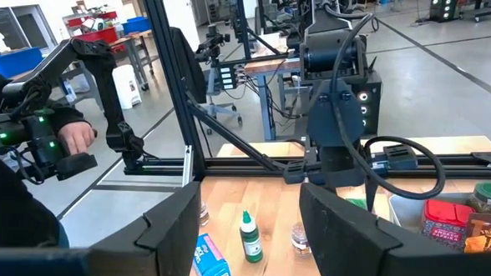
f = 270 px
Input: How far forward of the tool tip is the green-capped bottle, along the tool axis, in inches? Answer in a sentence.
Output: The forward offset of the green-capped bottle from the gripper's fingertips along the gripper's axis is 12.0 inches.
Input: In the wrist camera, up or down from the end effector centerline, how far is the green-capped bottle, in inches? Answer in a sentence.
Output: In end-effector coordinates, the vertical delta from the gripper's pointing axis to the green-capped bottle is 10.3 inches down.
